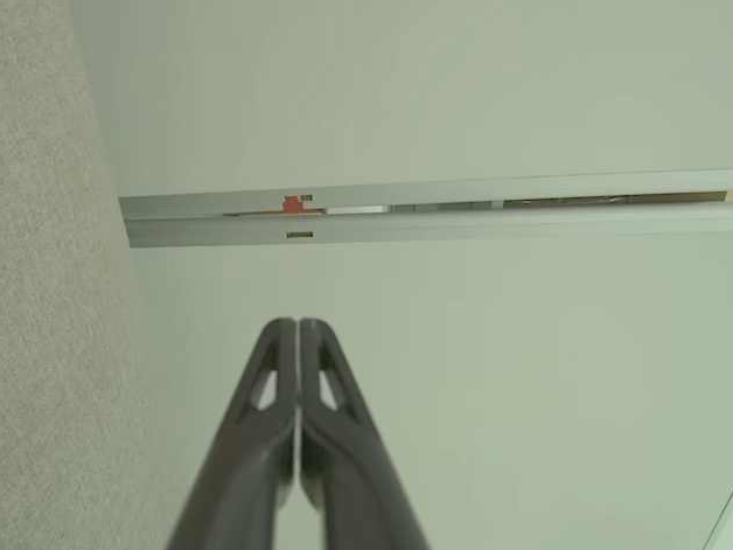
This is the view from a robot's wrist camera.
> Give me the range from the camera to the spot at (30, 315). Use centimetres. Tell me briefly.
Its depth is about 25.5 cm.
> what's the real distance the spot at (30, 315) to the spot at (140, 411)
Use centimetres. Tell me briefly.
I'd say 17.4 cm.
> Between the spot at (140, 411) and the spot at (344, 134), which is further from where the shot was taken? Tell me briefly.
The farther one is the spot at (344, 134).
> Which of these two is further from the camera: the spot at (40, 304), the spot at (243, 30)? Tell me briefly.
The spot at (243, 30) is farther.
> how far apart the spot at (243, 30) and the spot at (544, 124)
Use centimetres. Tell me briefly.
Estimated: 36.4 cm.
